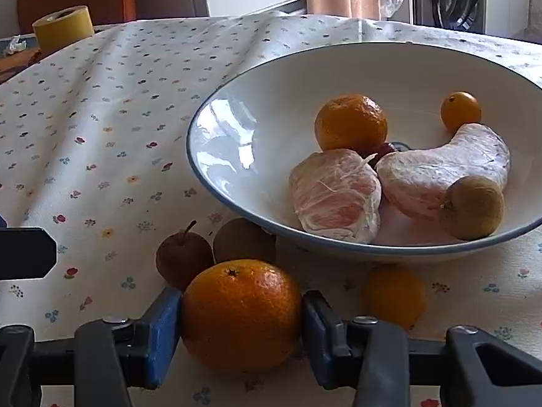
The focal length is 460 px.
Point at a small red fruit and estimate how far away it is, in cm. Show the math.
Position in the image: (183, 260)
Opposite edges: (162, 275), (204, 239)
Span in the image = √((204 − 162)² + (275 − 239)²) = 55 px
Real span ≈ 2.5 cm
Depth = focal length × real span / span in the image = 460 × 2.5 / 55 = 20.9 cm
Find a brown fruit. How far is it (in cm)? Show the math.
Position in the image: (243, 241)
Opposite edges: (212, 240), (275, 240)
Span in the image = 275 − 212 = 63 px
Real span ≈ 2.7 cm
Depth = focal length × real span / span in the image = 460 × 2.7 / 63 = 19.7 cm
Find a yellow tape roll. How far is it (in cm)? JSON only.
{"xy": [64, 27], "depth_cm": 53.8}
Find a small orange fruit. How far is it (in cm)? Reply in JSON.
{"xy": [395, 294], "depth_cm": 16.0}
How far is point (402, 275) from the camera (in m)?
0.164
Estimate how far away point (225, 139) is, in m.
0.250
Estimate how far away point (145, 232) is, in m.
0.234
